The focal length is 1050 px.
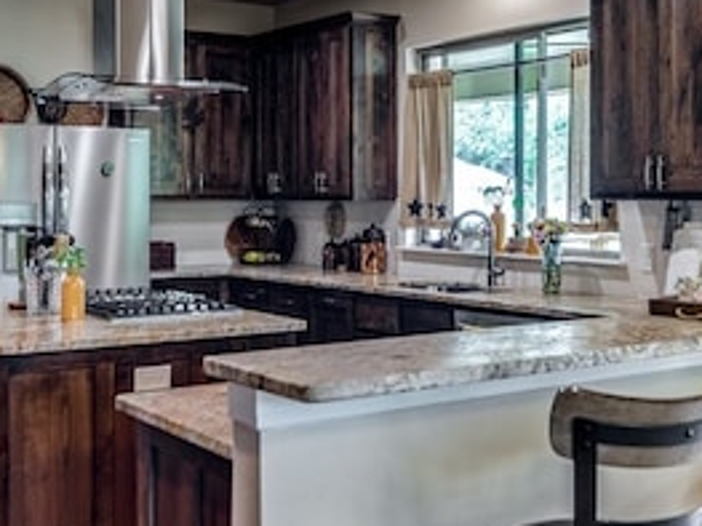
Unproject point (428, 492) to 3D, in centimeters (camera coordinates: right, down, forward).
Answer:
(16, 47, 217)

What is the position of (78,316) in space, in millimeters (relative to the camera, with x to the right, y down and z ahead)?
(-996, 191, 4070)

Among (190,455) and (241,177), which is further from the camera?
(241,177)

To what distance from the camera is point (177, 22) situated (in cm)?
439

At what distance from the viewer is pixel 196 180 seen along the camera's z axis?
7128 mm

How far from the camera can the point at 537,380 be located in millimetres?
2229

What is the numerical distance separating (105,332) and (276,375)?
1942 mm

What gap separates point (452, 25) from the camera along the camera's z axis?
19.0ft

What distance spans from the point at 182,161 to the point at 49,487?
3.76 m

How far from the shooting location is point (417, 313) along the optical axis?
16.5 feet

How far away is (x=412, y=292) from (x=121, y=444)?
1.83m

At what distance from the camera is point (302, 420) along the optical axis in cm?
201

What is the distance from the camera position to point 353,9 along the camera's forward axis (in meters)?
6.70

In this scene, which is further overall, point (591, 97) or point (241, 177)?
point (241, 177)

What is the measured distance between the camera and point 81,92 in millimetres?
4663

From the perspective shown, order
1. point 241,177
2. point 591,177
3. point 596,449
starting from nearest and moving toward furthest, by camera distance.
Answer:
point 596,449 → point 591,177 → point 241,177

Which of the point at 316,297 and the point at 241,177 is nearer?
the point at 316,297

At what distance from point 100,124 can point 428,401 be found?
5.25 metres

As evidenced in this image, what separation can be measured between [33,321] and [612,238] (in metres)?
2.54

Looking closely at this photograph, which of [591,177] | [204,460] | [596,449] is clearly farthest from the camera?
[591,177]

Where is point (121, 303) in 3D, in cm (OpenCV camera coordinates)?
(-88, 15, 426)

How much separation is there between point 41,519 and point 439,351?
1944 mm

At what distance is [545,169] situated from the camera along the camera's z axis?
17.2 ft
